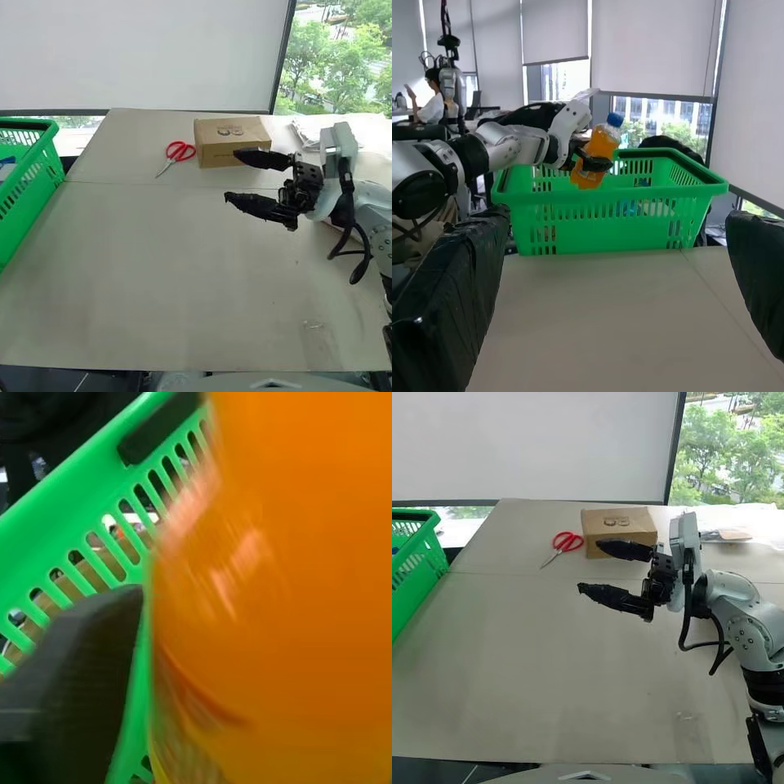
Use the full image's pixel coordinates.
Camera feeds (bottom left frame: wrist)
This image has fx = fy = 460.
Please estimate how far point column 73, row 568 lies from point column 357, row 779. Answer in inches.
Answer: 6.8 inches.
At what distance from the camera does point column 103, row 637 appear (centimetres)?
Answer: 8.1 centimetres.
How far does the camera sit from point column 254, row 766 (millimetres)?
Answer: 71 millimetres.
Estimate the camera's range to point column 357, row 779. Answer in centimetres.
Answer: 6.8 centimetres.
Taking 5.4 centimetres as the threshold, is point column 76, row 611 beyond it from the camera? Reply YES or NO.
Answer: YES.
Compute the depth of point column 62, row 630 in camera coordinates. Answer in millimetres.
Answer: 77 millimetres.
